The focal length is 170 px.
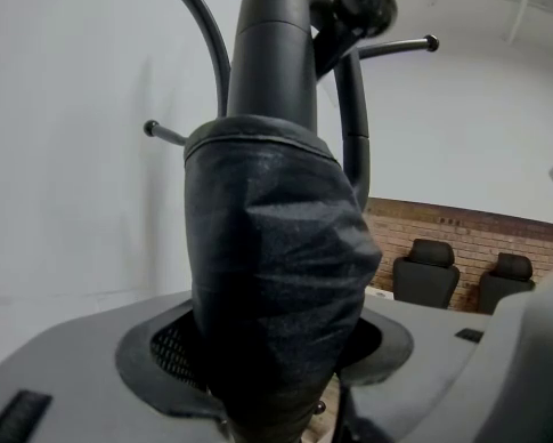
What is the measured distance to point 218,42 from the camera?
8.8 cm

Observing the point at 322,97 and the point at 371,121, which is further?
the point at 371,121

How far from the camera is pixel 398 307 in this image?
0.238ft

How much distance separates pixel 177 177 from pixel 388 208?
5.017 feet

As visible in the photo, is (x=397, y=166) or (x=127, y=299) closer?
(x=127, y=299)

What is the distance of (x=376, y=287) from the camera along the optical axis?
1346 mm

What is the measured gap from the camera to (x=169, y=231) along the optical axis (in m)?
0.39

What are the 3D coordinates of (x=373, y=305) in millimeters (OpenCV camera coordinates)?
(50, 44, 80)

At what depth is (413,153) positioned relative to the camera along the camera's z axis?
1.12m

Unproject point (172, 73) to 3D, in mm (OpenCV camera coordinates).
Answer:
(-254, -357, 287)

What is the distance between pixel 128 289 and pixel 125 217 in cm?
17.3

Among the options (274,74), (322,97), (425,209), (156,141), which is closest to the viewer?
(274,74)

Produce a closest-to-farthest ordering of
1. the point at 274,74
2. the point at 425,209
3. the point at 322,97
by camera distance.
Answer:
the point at 274,74 < the point at 322,97 < the point at 425,209

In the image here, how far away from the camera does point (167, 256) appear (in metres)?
0.40

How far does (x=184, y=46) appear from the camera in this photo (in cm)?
27.7

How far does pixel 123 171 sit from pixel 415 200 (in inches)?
65.31

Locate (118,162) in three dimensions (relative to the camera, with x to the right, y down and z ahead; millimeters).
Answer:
(-326, -112, 259)

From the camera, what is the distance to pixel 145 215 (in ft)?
1.09

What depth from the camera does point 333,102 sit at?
3.819ft

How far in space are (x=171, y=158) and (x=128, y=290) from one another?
1.108 ft

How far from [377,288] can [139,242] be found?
5.350 feet

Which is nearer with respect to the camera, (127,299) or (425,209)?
(127,299)

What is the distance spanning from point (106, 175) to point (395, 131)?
1740mm
